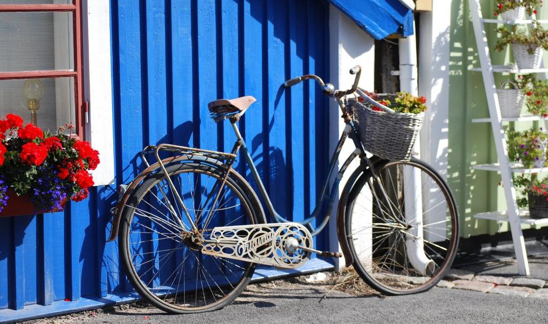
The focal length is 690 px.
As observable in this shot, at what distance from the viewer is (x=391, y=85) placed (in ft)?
18.6

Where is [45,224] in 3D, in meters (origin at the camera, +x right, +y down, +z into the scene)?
(-1.35, 0.37, 4.05)

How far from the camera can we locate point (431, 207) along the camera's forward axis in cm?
559

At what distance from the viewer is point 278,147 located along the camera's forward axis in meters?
4.91

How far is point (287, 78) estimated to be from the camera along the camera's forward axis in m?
4.92

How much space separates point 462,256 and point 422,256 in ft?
2.26

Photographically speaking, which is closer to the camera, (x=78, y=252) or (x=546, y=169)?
(x=78, y=252)

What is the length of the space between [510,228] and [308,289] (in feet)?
6.85

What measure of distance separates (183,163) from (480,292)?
92.7 inches

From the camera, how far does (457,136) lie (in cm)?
576

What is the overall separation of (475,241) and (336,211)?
1542mm

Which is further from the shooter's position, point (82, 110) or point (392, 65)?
point (392, 65)

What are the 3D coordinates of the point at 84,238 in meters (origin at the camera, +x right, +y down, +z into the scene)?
(-1.16, 0.47, 4.20)

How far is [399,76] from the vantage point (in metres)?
5.64

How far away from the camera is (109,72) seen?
4160mm

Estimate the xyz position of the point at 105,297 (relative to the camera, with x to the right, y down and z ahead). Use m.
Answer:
(-1.06, 0.85, 4.29)

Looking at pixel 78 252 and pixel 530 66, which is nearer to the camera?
pixel 78 252

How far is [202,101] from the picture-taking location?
455cm

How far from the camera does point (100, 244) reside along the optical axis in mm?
4254

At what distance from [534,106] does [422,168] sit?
4.61 ft

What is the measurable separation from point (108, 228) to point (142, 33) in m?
1.23
